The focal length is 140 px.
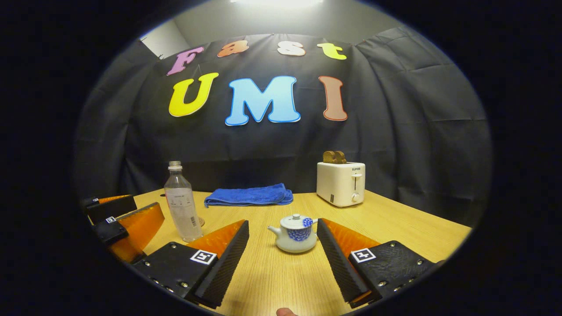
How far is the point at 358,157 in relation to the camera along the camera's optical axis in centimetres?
66.1

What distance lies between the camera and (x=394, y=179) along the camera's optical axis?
561mm

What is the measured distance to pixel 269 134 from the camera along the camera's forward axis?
2.021 feet

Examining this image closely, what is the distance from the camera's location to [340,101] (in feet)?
2.135

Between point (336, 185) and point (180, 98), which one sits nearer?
point (336, 185)

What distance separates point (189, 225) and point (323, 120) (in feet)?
2.275

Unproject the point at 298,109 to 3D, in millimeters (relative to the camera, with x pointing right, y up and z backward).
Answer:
(82, 279, -624)

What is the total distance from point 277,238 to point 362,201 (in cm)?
35.0

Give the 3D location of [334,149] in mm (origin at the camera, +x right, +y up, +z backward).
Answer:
(259, 70, -654)

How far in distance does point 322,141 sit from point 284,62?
22.87 inches

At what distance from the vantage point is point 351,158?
658 mm

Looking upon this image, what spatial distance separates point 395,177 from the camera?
22.06 inches

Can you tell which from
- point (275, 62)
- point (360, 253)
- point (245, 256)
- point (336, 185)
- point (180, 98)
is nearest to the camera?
point (360, 253)

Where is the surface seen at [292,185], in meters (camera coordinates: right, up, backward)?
(0.050, -0.128, -0.650)

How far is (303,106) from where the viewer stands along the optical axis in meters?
0.626

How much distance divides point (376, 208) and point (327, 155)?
0.297 meters

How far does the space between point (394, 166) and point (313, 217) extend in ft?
1.826

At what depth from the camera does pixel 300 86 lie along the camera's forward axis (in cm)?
62.8

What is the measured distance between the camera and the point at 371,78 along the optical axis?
2.004 ft

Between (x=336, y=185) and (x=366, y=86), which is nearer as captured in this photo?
(x=336, y=185)

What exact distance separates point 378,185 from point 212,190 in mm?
870

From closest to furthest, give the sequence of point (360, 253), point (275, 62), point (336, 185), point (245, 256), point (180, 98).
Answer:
point (360, 253) < point (245, 256) < point (336, 185) < point (180, 98) < point (275, 62)

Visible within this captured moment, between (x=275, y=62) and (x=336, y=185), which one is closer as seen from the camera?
(x=336, y=185)
